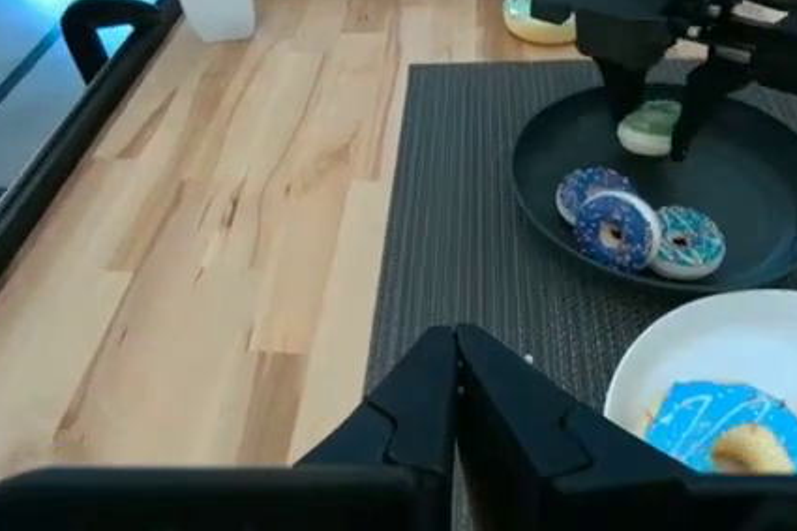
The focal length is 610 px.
Which way does the blue donut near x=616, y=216 travel if it's shoved outward, away from the photo's middle, left or right?
Answer:
right
Would shoving the blue donut rightward bring it closer to the middle of the picture?
Answer:
no
Would swinging the camera left bring the white plate near x=796, y=344 closer to the middle of the image?
Answer:
no
